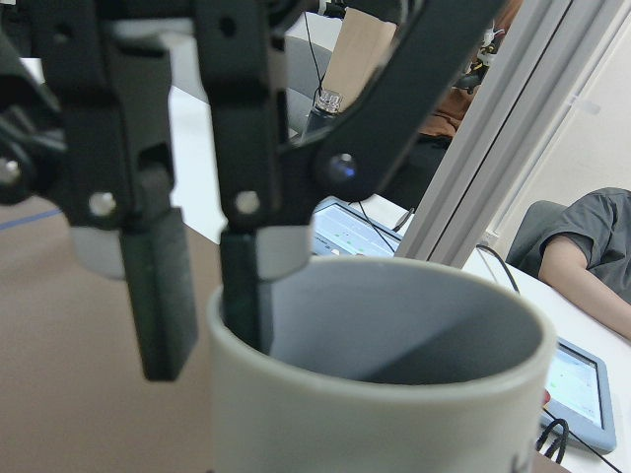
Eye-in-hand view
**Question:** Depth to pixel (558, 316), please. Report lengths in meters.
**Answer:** 0.959 m, roughly.

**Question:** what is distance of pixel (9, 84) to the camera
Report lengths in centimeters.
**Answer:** About 8.9 cm from the camera.

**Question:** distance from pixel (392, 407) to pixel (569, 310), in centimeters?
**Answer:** Roughly 107.0 cm in a straight line.

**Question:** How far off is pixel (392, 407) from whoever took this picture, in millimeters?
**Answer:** Roughly 86 mm from the viewpoint.

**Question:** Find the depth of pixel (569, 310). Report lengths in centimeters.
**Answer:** Depth: 100.0 cm.

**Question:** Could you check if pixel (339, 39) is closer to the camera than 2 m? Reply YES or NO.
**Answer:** YES

